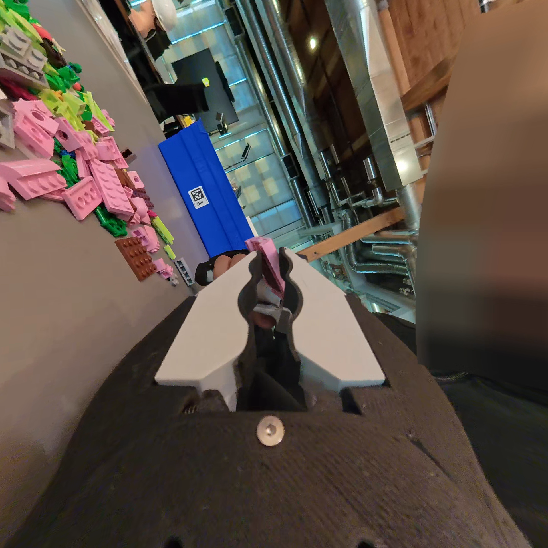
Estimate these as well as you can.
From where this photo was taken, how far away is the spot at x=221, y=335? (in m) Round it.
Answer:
Around 0.08 m
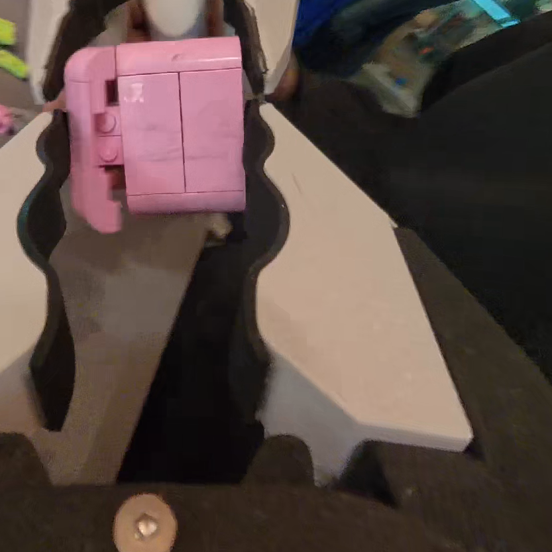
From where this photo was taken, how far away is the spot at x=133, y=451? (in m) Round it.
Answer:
Around 0.19 m
